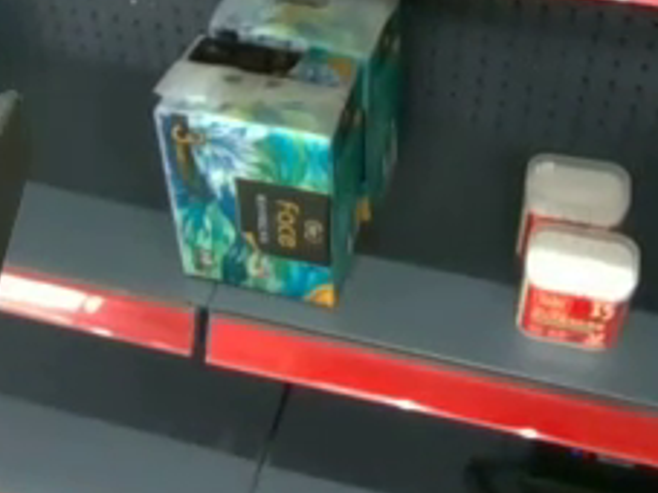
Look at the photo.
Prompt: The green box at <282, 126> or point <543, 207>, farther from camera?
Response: Point <543, 207>

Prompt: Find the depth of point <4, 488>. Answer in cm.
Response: Roughly 99.5 cm

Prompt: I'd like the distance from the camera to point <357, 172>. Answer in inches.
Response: Roughly 29.0 in

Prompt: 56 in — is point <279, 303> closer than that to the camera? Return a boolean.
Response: True

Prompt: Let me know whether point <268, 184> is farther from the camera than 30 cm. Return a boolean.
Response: True

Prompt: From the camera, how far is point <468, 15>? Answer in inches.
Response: Roughly 32.3 in

